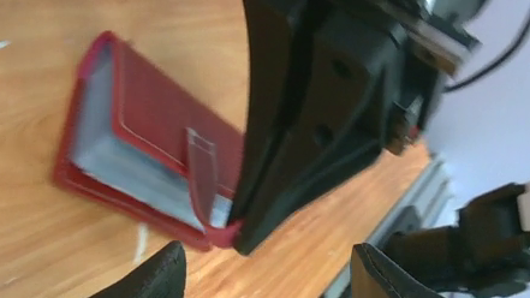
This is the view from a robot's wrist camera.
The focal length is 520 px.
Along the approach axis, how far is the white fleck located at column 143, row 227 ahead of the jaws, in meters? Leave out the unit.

0.073

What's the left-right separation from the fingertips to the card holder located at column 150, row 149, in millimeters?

55 left

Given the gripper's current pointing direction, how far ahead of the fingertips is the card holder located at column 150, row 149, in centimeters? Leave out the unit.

7.6

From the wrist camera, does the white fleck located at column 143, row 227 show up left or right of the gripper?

left

